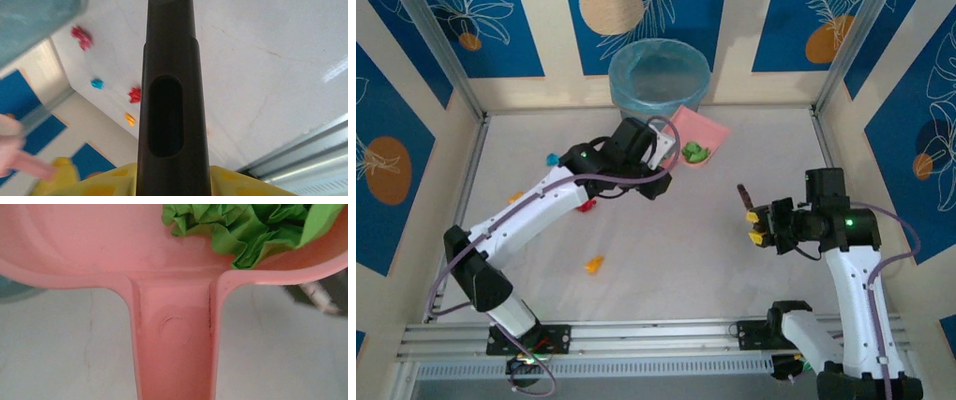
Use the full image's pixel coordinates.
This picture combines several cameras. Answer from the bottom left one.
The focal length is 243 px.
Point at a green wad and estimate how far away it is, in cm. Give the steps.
Location: (250, 217)
Endpoints: (172, 229), (328, 229)
Apparent size = 328 - 172 = 156 px
Physical size ≈ 5.9 cm
Distance = focal length * physical size / apparent size = 243 * 5.9 / 156 = 9.2 cm
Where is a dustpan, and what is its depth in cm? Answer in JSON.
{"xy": [175, 375], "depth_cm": 7.6}
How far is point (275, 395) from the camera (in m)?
0.36
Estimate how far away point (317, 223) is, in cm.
8.5
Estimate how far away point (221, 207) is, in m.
0.09
